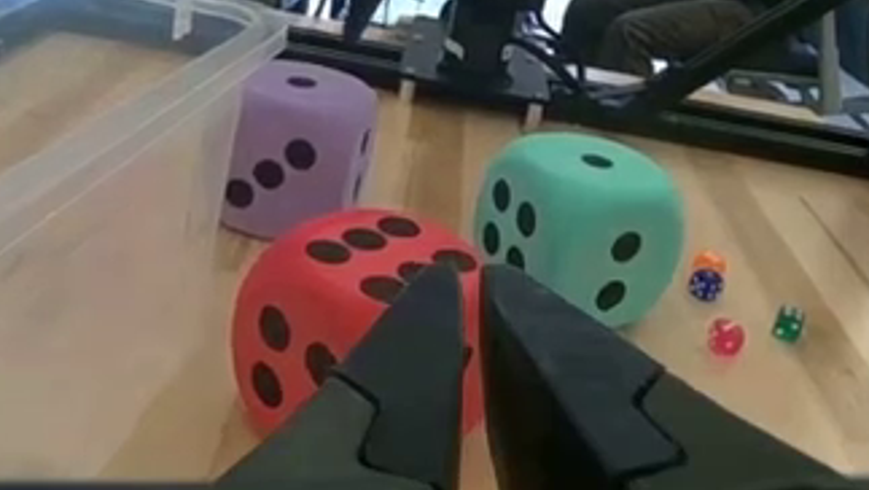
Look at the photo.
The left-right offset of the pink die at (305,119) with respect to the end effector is 6 centimeters to the left.
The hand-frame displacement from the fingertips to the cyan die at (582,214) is 8 centimeters to the right, 11 centimeters down and 28 centimeters forward.
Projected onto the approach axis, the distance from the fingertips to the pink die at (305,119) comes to 33 centimeters.
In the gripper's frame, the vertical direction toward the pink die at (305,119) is down.
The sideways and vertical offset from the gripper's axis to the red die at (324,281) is 4 centimeters to the left and 9 centimeters down.
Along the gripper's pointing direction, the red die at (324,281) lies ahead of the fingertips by 17 centimeters.
